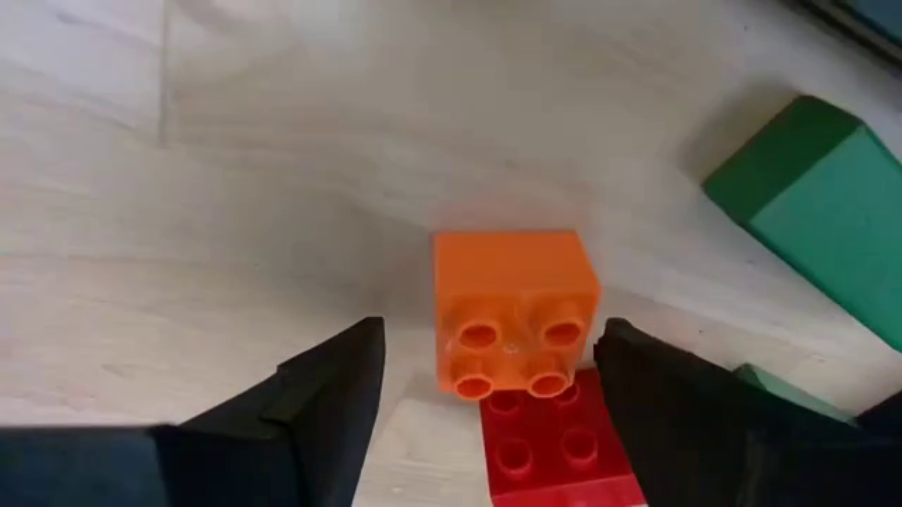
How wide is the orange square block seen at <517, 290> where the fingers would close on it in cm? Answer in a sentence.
The real-world width of the orange square block seen at <517, 290> is close to 3.1 centimeters.

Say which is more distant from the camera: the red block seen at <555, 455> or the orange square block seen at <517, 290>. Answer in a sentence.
Comparing the red block seen at <555, 455> with the orange square block seen at <517, 290>, the object at greater depth is the red block.

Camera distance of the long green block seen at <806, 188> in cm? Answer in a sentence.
Relative to the camera, the long green block seen at <806, 188> sits at a depth of 8.2 centimeters.

